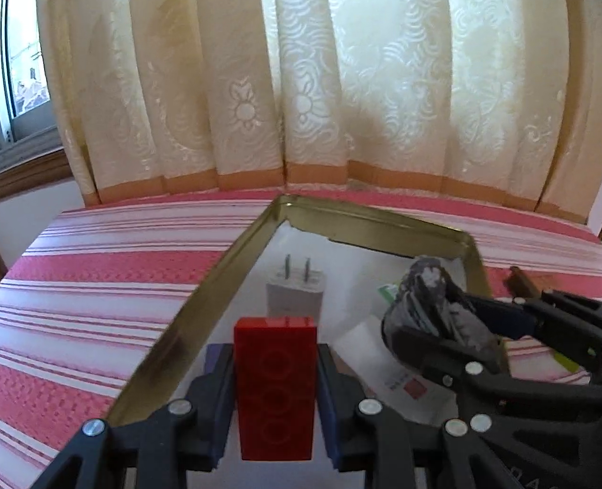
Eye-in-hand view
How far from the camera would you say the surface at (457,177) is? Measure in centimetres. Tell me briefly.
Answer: In camera coordinates, the surface at (457,177) has a depth of 42.2 cm.
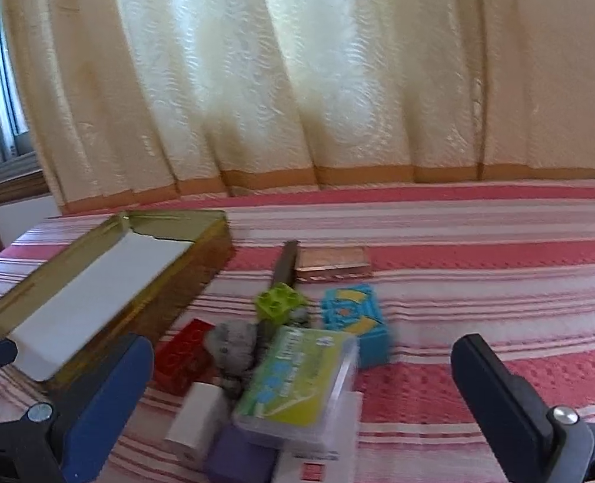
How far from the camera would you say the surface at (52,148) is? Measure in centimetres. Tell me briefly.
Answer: In camera coordinates, the surface at (52,148) has a depth of 60.9 cm.
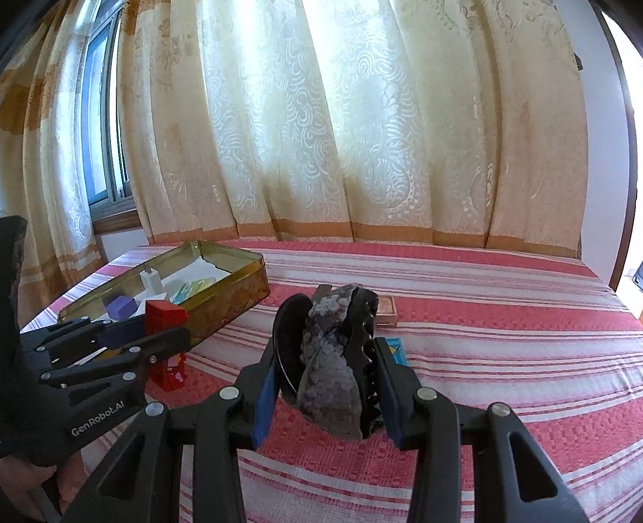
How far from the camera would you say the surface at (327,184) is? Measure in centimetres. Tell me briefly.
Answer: In camera coordinates, the surface at (327,184) has a depth of 44.0 cm.
